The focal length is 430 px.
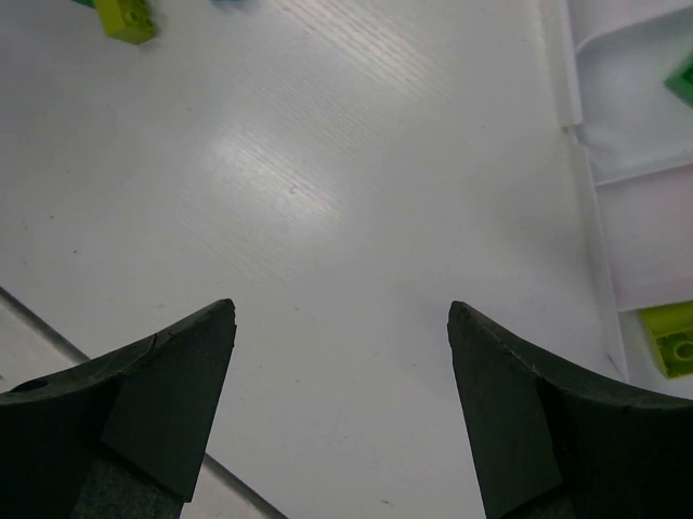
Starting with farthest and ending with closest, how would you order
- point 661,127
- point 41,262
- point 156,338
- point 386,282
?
point 41,262 → point 386,282 → point 661,127 → point 156,338

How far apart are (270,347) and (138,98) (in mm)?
236

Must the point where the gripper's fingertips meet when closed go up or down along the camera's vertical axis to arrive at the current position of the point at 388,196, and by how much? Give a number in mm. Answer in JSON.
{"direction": "up", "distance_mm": 64}

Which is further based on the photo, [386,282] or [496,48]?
[386,282]

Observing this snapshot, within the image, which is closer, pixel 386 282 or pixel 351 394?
pixel 386 282

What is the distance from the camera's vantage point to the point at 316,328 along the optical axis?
357 mm

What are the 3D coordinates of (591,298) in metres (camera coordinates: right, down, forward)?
(0.165, 0.029, 0.295)

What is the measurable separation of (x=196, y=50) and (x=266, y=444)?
349 millimetres

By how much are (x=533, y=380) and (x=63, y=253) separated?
45.8 centimetres

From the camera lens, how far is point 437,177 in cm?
30.2

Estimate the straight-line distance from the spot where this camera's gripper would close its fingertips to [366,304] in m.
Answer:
0.192

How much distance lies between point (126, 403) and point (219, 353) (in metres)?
0.053

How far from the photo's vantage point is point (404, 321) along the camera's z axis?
33.5 cm

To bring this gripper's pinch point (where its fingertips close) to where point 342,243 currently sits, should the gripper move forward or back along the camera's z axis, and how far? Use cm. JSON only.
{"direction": "forward", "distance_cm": 18.3}

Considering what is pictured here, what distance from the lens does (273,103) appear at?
0.320 m

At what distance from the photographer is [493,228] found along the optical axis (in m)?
0.301

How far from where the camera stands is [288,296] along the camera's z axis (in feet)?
1.169

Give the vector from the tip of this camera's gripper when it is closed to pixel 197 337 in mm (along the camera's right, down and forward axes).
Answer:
(-37, 3, -34)

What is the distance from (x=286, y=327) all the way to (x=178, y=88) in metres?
0.213

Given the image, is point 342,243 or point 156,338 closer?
point 156,338

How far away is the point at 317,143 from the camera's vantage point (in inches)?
12.55

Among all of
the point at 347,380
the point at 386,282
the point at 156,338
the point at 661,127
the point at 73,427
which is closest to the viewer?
the point at 73,427

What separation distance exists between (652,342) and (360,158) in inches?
9.11

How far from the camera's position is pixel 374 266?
33.1cm

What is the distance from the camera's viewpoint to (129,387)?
0.268ft

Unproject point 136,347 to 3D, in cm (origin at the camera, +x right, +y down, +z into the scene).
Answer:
(-5.1, 2.1, 9.8)

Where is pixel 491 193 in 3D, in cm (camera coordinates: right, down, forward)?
(9.5, -4.5, 29.5)
